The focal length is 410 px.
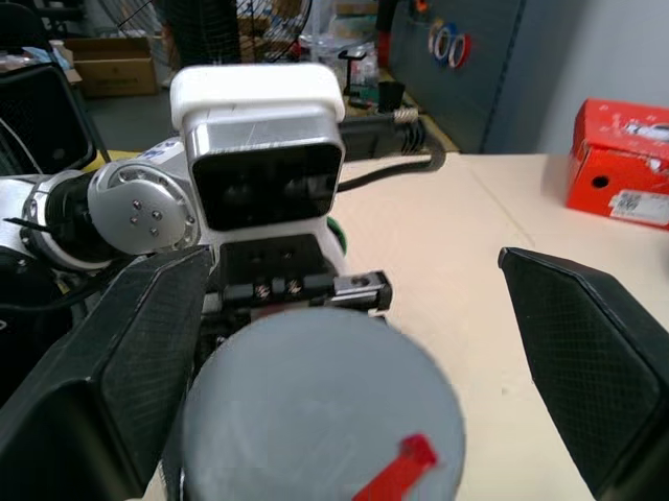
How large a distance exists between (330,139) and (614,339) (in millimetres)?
79

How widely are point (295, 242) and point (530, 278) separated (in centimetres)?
8.3

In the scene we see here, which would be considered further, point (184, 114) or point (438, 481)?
point (184, 114)

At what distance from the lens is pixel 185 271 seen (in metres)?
0.081

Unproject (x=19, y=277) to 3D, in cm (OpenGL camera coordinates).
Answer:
(-20.4, -2.0, -27.0)

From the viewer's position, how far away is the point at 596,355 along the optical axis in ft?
0.213

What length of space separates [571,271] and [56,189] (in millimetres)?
288

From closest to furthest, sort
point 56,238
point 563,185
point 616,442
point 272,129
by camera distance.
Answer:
point 616,442
point 272,129
point 56,238
point 563,185

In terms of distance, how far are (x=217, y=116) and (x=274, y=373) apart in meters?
0.072

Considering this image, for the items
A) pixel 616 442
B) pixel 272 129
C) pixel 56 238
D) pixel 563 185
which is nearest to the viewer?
pixel 616 442

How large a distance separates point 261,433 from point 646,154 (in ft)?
1.923

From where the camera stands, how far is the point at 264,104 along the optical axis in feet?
0.378

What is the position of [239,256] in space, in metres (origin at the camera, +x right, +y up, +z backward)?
(-0.031, -0.003, -0.143)

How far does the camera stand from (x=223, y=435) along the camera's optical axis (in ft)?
0.224

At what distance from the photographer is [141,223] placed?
0.245m

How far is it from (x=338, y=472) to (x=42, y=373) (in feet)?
0.145

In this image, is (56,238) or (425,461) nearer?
(425,461)

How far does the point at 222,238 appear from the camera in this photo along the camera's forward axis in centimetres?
14.6

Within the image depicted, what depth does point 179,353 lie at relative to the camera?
75mm

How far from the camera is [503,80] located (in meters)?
0.916

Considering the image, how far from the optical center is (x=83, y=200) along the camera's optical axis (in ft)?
0.819

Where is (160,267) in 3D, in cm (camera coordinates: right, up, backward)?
(-3.0, -0.4, -7.4)
